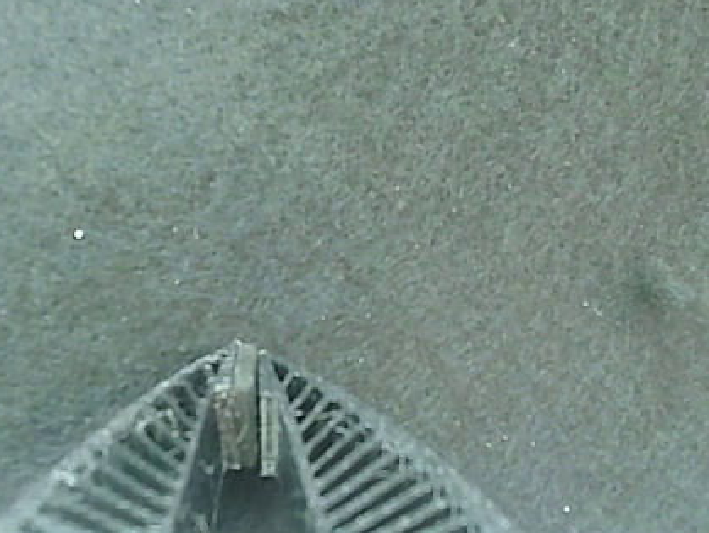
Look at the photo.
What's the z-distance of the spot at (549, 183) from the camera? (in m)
0.159 m.
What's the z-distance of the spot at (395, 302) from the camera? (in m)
0.149 m.
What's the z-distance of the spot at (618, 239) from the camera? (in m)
0.164 m.
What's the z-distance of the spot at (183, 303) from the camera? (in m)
0.138 m.
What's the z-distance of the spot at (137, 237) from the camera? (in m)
0.135 m.
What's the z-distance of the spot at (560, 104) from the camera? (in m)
0.160 m.
